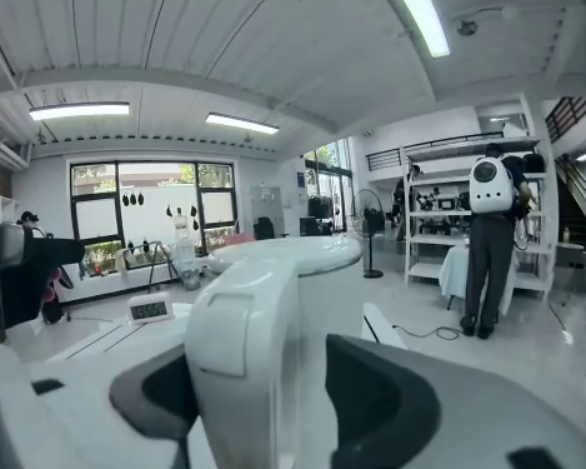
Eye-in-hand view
How far away from the viewer does pixel (283, 214) sit (m)? Tell me briefly.
Answer:
Somewhere near 4.5 m.
Where along the depth axis is pixel (231, 158), counting from the camera (m)? Tell me briefly.
Answer:
Roughly 4.1 m.
Range to pixel (259, 135) (m)? Tell me briefly.
Answer:
About 3.7 m.
